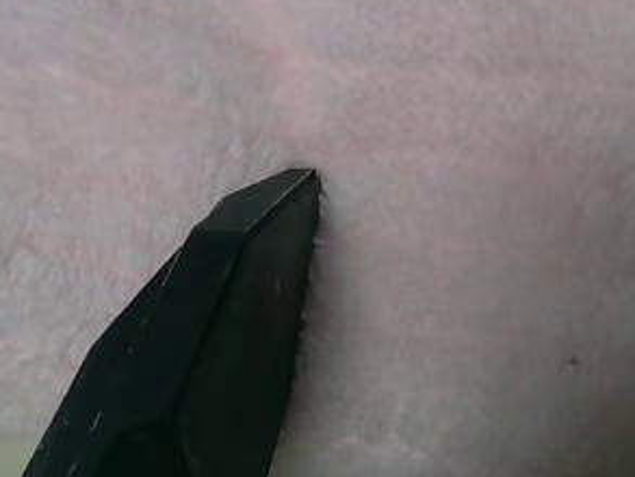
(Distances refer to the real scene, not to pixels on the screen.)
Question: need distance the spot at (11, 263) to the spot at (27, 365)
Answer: Looks like 1.4 cm.

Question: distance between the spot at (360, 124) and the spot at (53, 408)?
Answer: 5.6 cm or so.

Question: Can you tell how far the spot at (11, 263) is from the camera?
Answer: I'd say 12.4 cm.

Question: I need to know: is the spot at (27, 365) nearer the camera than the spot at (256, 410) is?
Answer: Nope.

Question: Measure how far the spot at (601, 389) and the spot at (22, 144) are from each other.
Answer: I'd say 8.8 cm.

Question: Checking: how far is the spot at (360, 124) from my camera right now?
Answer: That's 12.4 cm.

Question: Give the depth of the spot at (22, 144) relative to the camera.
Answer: 13.0 cm or so.

